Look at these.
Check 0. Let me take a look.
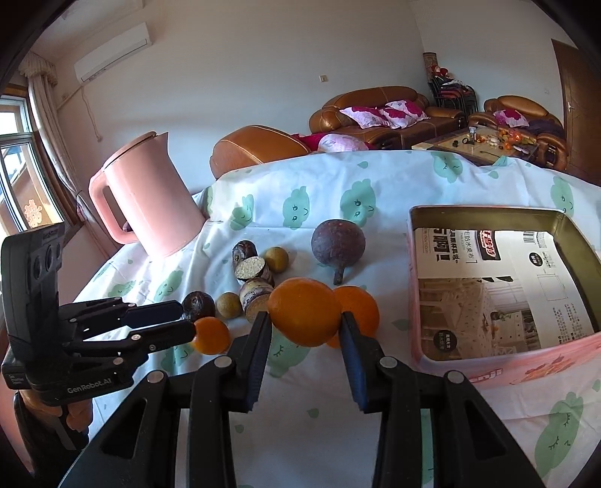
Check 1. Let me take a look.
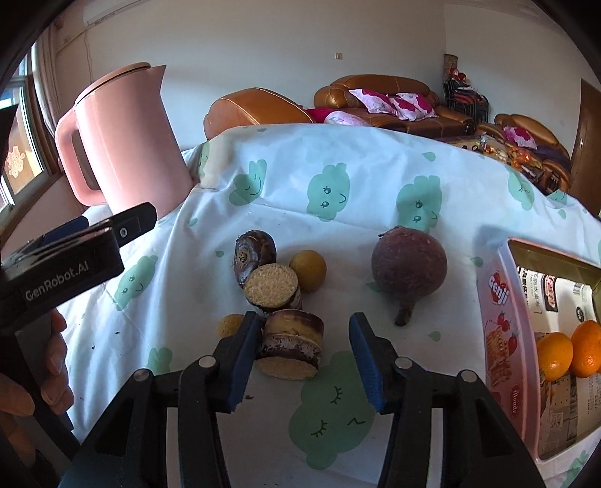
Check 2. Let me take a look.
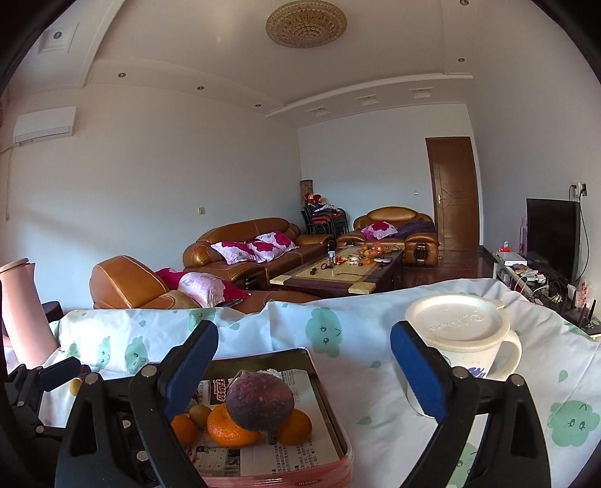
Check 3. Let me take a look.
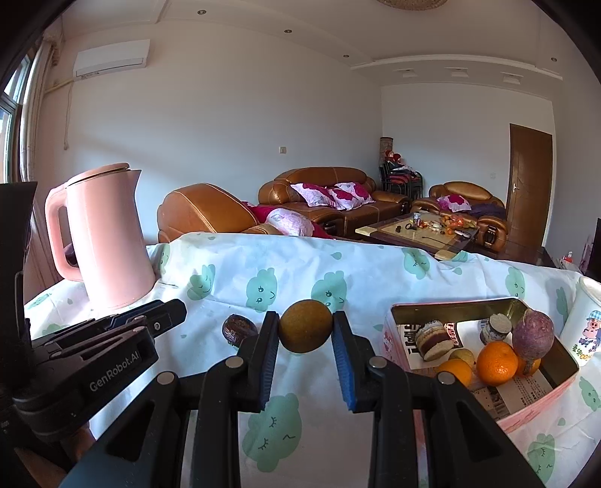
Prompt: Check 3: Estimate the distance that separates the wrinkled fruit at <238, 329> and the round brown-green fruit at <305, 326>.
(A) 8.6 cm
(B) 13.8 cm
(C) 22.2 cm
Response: (B)

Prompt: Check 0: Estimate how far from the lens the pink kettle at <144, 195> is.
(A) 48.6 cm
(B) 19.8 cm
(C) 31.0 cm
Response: (C)

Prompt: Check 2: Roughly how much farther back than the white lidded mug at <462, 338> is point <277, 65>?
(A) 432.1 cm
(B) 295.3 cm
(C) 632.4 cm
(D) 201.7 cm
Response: (D)

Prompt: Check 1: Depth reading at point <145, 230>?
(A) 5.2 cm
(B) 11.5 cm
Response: (B)

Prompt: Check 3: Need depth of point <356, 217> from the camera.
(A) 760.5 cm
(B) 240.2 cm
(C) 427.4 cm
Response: (B)

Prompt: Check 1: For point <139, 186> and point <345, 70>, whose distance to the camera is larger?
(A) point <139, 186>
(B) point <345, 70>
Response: (B)

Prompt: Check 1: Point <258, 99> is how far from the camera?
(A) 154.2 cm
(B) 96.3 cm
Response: (B)

